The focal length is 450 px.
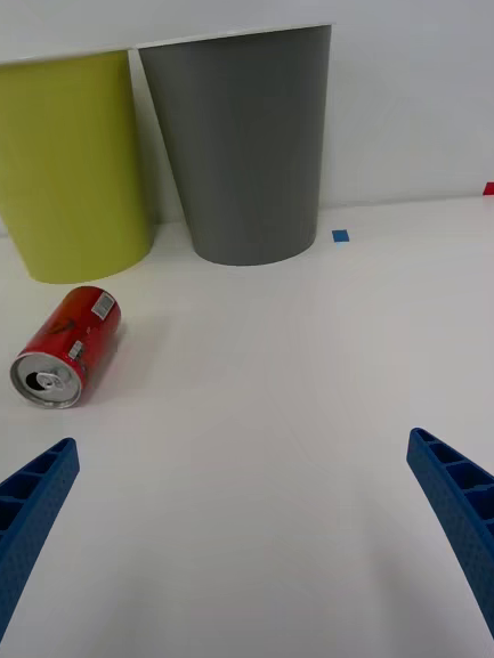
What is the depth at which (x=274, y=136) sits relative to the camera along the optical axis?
1.408 feet

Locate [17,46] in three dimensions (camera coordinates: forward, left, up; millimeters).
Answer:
(533, 282, 348)

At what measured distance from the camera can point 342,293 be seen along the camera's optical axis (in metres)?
0.441

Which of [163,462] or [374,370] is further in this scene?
[374,370]

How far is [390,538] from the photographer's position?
23.1cm

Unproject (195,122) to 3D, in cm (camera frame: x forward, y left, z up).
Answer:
(42.3, 4.9, 19.9)

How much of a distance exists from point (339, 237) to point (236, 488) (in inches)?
14.83

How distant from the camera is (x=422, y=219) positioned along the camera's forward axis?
22.98 inches

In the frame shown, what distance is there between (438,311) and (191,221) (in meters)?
0.290

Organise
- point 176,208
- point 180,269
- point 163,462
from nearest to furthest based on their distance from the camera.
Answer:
point 163,462, point 180,269, point 176,208

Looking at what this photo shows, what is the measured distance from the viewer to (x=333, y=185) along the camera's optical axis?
635 millimetres

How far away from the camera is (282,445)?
0.289 meters

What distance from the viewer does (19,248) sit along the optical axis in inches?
20.18

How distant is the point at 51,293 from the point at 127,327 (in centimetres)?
13.7

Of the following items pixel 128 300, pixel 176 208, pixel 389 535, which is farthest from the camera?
pixel 176 208

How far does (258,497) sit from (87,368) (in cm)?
16.2

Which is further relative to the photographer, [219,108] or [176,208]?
[176,208]

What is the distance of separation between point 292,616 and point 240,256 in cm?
37.1

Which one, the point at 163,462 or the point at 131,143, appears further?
the point at 131,143

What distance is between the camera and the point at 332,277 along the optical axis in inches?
18.53

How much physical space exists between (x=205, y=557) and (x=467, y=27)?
62.7 cm

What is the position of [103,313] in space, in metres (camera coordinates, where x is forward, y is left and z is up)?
(0.374, 0.121, 0.014)

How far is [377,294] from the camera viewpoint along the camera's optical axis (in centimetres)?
43.3
